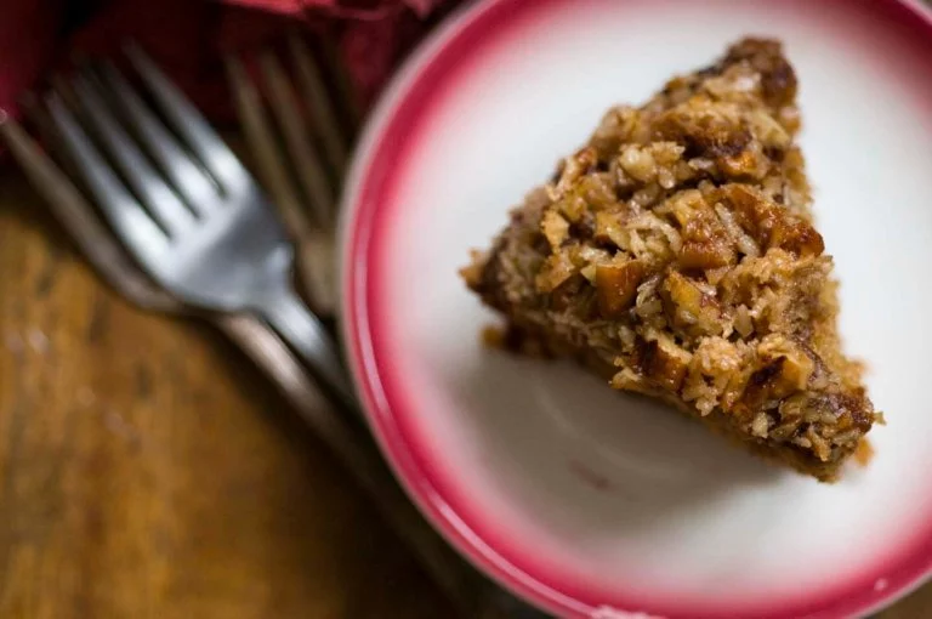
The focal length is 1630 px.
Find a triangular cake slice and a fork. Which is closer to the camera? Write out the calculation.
Triangular cake slice: at (692, 265), depth: about 32.9 cm
Fork: at (187, 206), depth: about 42.0 cm
Comparison: 32.9 < 42.0
Answer: triangular cake slice
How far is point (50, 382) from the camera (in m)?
0.428
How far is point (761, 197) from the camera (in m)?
0.334
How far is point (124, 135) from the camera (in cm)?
42.2
